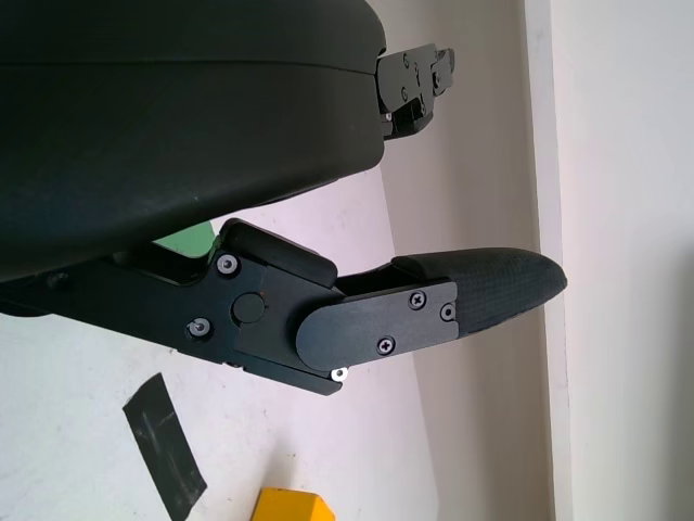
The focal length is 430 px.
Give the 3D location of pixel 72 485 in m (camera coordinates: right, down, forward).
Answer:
(-0.119, 0.100, 0.184)

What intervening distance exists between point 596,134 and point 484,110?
122 mm

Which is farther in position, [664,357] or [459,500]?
[459,500]

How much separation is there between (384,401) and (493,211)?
0.867ft

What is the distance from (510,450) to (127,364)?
0.552 meters

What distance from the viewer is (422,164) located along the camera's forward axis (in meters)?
0.539

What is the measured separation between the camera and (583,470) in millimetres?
568

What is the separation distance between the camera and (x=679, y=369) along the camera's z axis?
48.5 centimetres

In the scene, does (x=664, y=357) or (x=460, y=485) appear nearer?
(x=664, y=357)

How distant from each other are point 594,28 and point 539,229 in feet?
0.689

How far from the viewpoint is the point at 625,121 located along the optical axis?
1.443 ft

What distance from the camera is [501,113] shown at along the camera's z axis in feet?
1.582

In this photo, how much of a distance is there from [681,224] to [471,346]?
0.895 ft

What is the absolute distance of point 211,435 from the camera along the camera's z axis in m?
0.260

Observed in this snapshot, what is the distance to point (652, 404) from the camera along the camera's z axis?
50.9 cm

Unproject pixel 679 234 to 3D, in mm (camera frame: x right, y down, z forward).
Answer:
(355, -23, 450)

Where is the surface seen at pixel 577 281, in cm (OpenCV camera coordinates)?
(27.6, 3.0, 50.4)

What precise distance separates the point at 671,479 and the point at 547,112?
47.7 centimetres

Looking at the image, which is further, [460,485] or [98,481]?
[460,485]

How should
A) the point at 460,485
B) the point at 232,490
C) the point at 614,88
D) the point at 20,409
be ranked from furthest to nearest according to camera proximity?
the point at 460,485 → the point at 614,88 → the point at 232,490 → the point at 20,409

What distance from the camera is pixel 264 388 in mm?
309

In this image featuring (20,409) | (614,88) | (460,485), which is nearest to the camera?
(20,409)

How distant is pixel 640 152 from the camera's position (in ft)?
1.452
